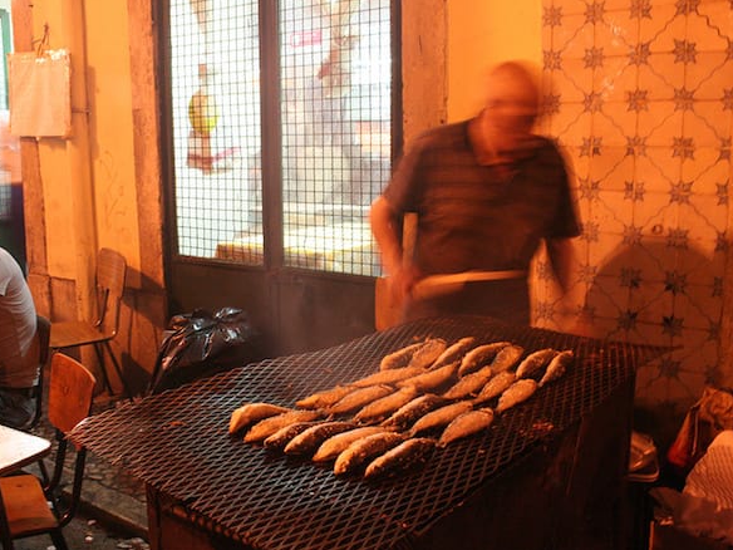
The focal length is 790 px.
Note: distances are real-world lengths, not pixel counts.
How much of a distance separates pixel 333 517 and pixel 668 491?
230cm

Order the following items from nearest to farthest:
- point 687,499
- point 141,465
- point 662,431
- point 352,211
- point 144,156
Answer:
point 141,465, point 687,499, point 662,431, point 352,211, point 144,156

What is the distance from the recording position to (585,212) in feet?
14.0

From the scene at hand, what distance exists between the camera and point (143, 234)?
21.9 ft

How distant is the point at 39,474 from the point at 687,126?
4.44 m

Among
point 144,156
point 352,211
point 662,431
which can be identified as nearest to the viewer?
point 662,431

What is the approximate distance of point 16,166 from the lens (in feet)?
29.1

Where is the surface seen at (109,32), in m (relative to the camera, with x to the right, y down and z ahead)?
(-2.19, -2.07, 6.66)

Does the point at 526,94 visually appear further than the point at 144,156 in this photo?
No

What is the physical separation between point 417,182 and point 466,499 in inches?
83.0

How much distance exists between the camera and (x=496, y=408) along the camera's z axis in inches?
109

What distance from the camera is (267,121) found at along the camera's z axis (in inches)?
226

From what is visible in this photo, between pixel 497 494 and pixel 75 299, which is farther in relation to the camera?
pixel 75 299

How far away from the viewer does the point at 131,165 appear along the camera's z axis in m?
6.69

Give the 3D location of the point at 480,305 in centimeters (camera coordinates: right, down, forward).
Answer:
(56, 15, 389)

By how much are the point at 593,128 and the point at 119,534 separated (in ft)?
11.6

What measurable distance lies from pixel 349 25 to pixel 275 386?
3.09 metres

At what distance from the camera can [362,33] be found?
203 inches

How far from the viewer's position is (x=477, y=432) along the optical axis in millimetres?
2530

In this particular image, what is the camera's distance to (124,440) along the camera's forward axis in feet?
7.93

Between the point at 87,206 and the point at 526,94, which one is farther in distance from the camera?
the point at 87,206

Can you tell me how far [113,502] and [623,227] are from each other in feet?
11.2

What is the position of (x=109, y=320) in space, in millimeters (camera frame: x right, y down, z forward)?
(-2290, 409, 6978)
